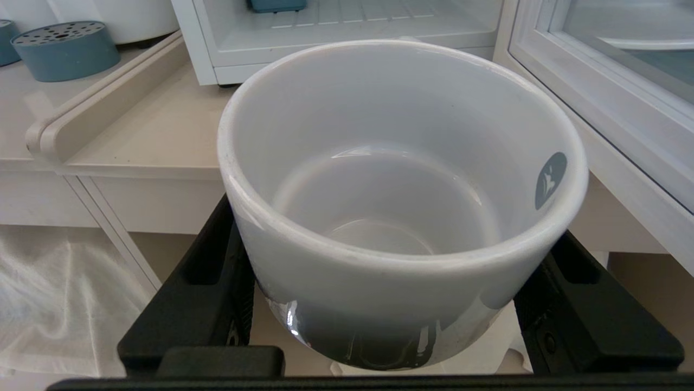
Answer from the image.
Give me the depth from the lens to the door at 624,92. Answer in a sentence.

In camera coordinates, the door at 624,92 has a depth of 22.0 cm.

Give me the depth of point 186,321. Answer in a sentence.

In camera coordinates, point 186,321 has a depth of 6.9 cm.

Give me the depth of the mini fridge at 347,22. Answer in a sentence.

In camera coordinates, the mini fridge at 347,22 has a depth of 44.1 cm.

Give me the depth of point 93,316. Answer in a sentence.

In camera coordinates, point 93,316 has a depth of 66.4 cm.

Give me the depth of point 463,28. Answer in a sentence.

In camera coordinates, point 463,28 has a depth of 40.1 cm.

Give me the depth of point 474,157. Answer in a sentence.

In camera coordinates, point 474,157 has a depth of 11.9 cm.

